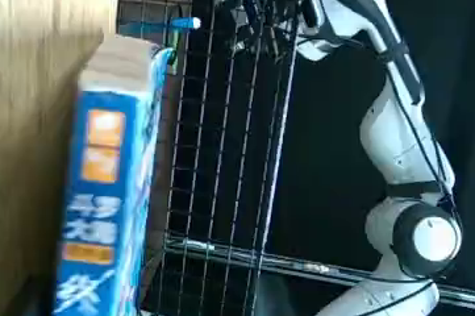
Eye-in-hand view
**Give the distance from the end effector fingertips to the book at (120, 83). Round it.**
Around 7cm to the book at (120, 83).

